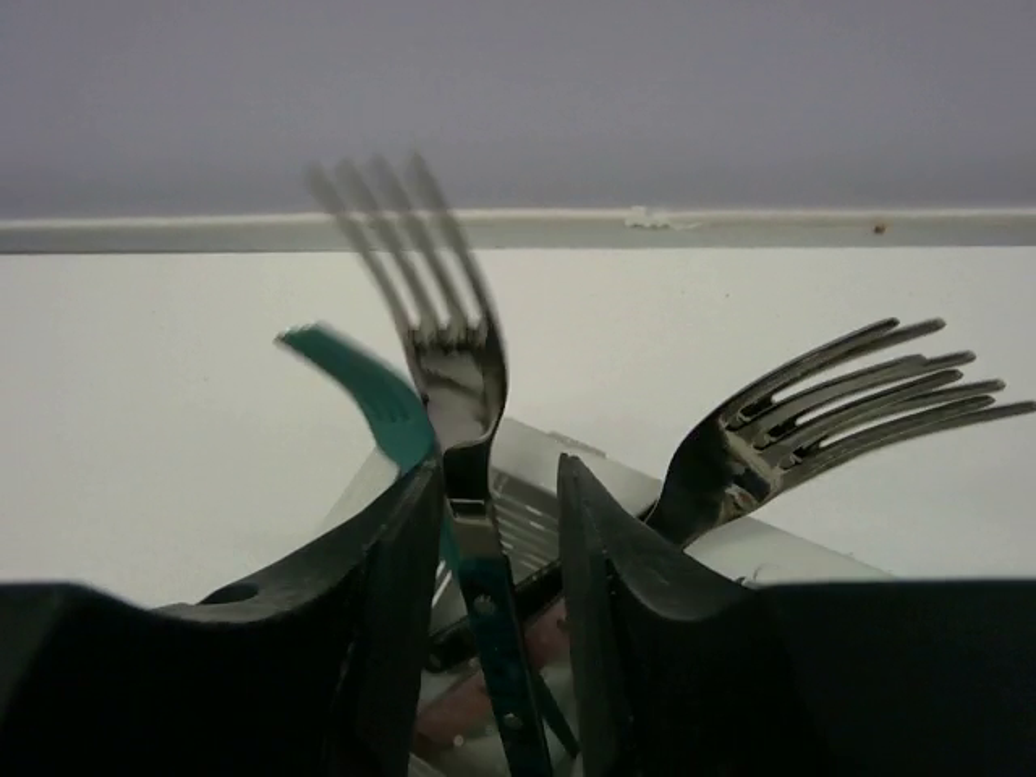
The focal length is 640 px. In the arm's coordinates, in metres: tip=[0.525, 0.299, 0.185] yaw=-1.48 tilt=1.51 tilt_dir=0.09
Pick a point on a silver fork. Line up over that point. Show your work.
Silver fork: at (455, 355)
Spot straight below the gripper: (498, 475)
Gap right in the picture ≈ -0.006 m
Gap up in the picture ≈ 0.019 m
Picture right, in the arm's axes = (cos(yaw), sin(yaw)) = (cos(-1.48), sin(-1.48)) = (0.091, -0.996)
Picture up, in the arm's axes = (-sin(yaw), cos(yaw)) = (0.996, 0.091)
Move = gap right × picture right + gap up × picture up = -0.006 × (0.091, -0.996) + 0.019 × (0.996, 0.091) = (0.018, 0.008) m
Goal = tip + move = (0.525, 0.299) + (0.018, 0.008) = (0.543, 0.307) m
Distance to move = √(0.018² + 0.008²) = 0.01970 m
Lined up before moving (within 0.02 m)? 0.01970 < 0.02, so yes
